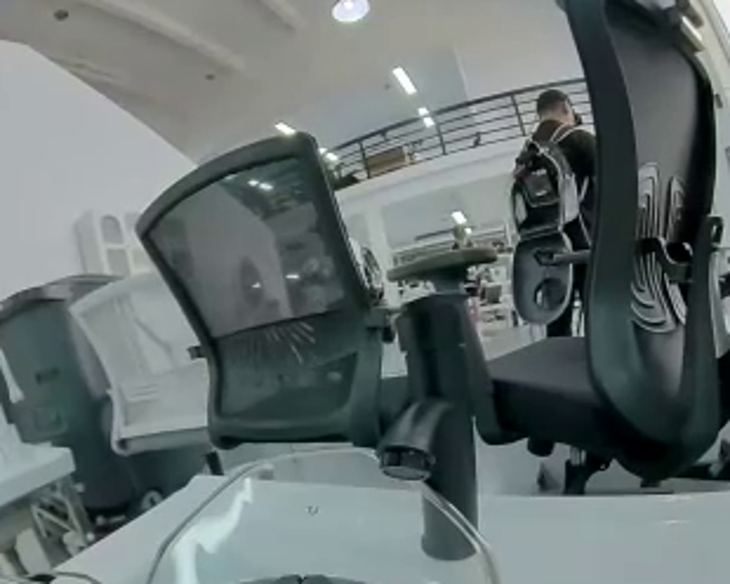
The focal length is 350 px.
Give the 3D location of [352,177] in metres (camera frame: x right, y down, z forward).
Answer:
(-0.184, -1.880, 6.037)

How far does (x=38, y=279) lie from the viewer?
1748mm

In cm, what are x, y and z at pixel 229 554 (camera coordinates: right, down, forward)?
(-11.7, 23.0, 24.2)

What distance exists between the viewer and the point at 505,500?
0.852ft

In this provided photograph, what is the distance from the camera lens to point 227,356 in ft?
2.72

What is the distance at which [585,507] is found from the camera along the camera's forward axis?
0.23 meters

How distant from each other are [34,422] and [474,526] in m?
1.49

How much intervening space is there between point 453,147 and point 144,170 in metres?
4.31

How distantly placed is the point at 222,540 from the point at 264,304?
53.2cm

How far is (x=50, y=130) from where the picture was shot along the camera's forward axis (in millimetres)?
2079

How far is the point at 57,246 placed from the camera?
6.421 ft

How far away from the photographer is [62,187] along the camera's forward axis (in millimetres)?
2094

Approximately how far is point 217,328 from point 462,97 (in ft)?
19.18

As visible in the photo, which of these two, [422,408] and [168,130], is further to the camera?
[168,130]

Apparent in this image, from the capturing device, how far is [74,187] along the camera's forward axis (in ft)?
7.21

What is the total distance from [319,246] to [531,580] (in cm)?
59.1

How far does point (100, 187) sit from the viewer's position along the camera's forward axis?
2.42 meters

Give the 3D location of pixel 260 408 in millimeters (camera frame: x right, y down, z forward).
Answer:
(-235, 257, 746)

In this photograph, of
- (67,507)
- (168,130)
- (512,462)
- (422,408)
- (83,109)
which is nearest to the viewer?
(422,408)

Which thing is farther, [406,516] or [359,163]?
[359,163]

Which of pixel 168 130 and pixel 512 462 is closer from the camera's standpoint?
pixel 512 462

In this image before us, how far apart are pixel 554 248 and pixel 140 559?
169.1 cm

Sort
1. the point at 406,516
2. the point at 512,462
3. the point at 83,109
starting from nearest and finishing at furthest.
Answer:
the point at 406,516 < the point at 512,462 < the point at 83,109
